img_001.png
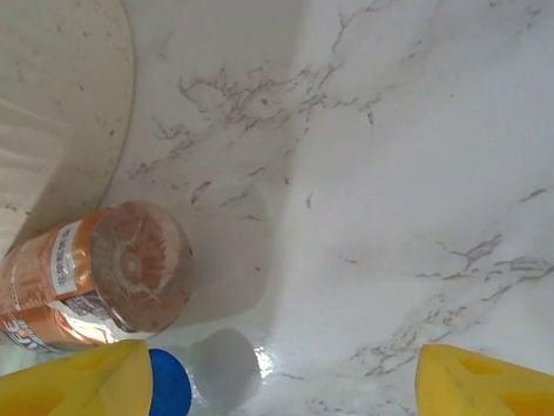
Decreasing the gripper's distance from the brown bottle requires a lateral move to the left.
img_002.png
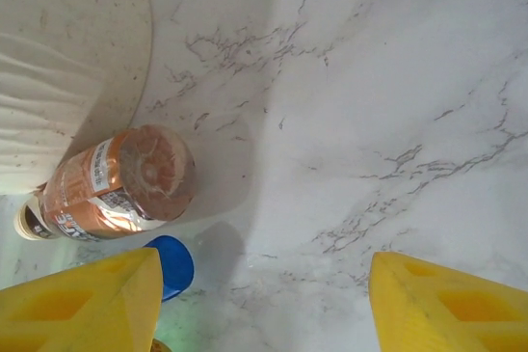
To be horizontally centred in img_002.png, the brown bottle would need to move right.
